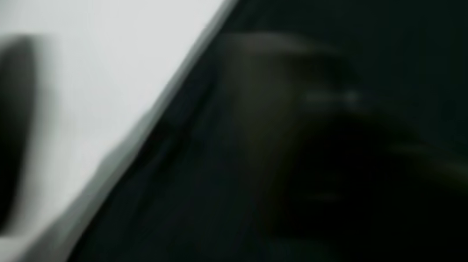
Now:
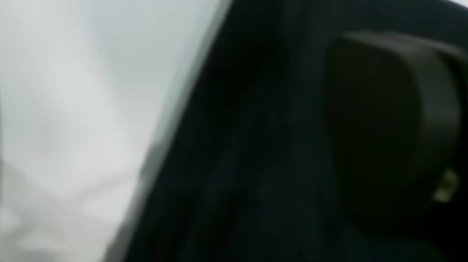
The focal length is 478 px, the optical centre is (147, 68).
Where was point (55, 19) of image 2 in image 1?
out of view
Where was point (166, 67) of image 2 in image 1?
out of view
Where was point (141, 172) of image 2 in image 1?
out of view
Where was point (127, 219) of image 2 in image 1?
out of view
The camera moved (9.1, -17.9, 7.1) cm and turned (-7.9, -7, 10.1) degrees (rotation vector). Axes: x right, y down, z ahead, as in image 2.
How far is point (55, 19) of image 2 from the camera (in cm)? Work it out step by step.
In image 1: out of view, so can't triangulate
Estimated depth ≈ 15.5 cm
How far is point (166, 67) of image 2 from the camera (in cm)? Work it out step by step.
In image 1: out of view, so can't triangulate
Estimated depth ≈ 15.3 cm
